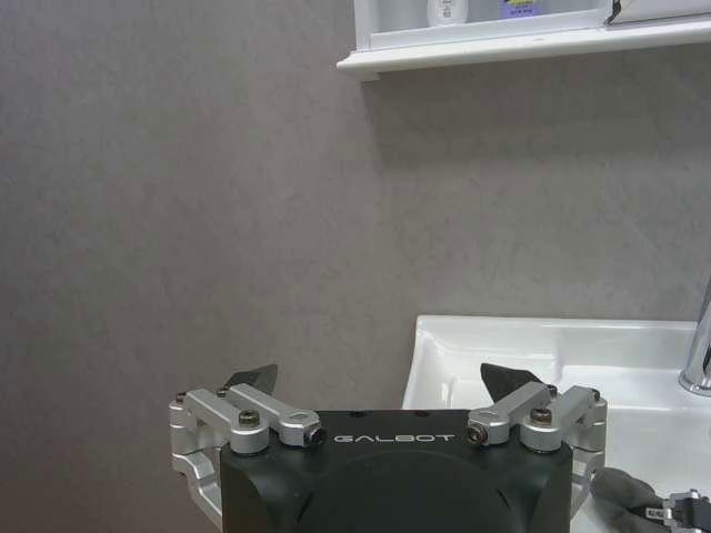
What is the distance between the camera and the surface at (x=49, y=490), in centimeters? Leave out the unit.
109.6
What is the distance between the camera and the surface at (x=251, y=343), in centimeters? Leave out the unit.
82.0
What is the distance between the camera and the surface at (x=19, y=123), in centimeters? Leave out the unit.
77.4
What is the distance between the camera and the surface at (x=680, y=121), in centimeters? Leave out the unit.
56.2
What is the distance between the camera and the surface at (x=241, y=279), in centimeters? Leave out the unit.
77.9
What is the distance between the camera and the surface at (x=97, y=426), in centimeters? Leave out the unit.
98.3
